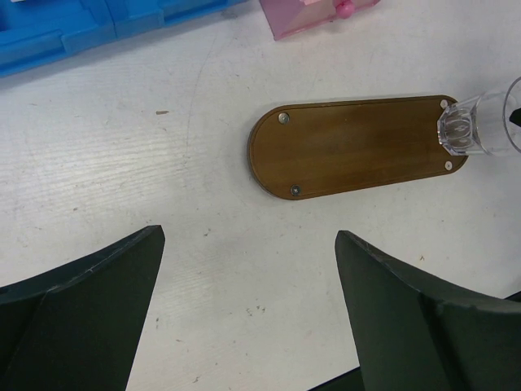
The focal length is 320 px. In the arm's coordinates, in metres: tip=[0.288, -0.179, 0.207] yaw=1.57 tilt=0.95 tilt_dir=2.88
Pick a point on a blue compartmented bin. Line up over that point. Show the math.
Blue compartmented bin: pixel (42, 32)
Spot straight below the gripper: (192, 219)
Offset right in the image ≈ -0.122 m
Offset up in the image ≈ 0.142 m
Image right, in the arm's axes = (cos(yaw), sin(yaw)) = (cos(1.57), sin(1.57)) = (0.001, 1.000)
Image up, in the arm's axes = (-sin(yaw), cos(yaw)) = (-1.000, 0.001)
Move = offset right · image right + offset up · image up = -0.122 · (0.001, 1.000) + 0.142 · (-1.000, 0.001) = (-0.142, -0.122) m
Target = tip + move = (0.288, -0.179) + (-0.142, -0.122) = (0.146, -0.301) m
Length of the move = √((-0.142)² + (-0.122)²) = 0.187 m
Lined up to begin with (within 0.02 m)? 0.187 ≥ 0.02, so no
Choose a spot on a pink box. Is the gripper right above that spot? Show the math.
Pink box: pixel (290, 16)
Spot straight below the gripper: (192, 219)
Offset right in the image ≈ 0.085 m
Offset up in the image ≈ 0.200 m
Image right, in the arm's axes = (cos(yaw), sin(yaw)) = (cos(1.57), sin(1.57)) = (0.001, 1.000)
Image up, in the arm's axes = (-sin(yaw), cos(yaw)) = (-1.000, 0.001)
Move = offset right · image right + offset up · image up = 0.085 · (0.001, 1.000) + 0.200 · (-1.000, 0.001) = (-0.200, 0.085) m
Target = tip + move = (0.288, -0.179) + (-0.200, 0.085) = (0.088, -0.094) m
Length of the move = √((-0.200)² + 0.085²) = 0.217 m
Lined up (within 0.02 m)? 0.217 ≥ 0.02, so no
